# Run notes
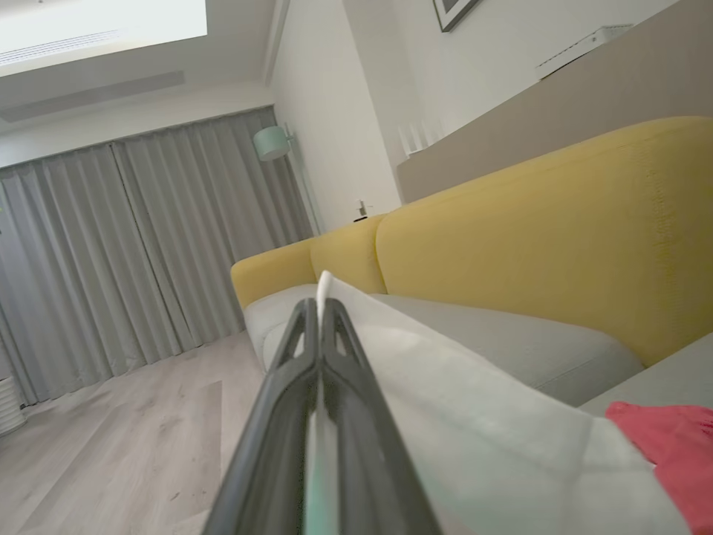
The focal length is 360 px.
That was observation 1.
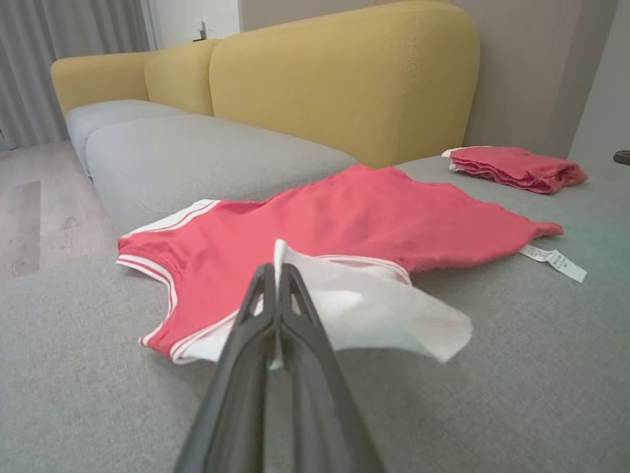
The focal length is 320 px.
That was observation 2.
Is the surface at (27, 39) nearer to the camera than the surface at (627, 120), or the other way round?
The surface at (627, 120), I think.

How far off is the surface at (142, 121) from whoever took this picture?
The depth is 1.23 m.

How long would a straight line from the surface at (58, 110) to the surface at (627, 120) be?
About 3.67 m, straight-line.

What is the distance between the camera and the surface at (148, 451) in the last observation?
The surface at (148, 451) in the last observation sits about 0.16 m away.

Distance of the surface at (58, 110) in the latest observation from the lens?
2.63 m or so.

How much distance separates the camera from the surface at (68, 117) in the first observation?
Somewhere near 2.84 m.

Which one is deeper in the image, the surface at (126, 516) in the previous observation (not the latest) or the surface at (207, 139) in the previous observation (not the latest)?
I think the surface at (207, 139) in the previous observation (not the latest).

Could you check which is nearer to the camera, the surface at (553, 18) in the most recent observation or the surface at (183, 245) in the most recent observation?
The closer one is the surface at (183, 245) in the most recent observation.

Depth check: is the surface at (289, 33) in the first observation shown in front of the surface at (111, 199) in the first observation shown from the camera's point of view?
Yes

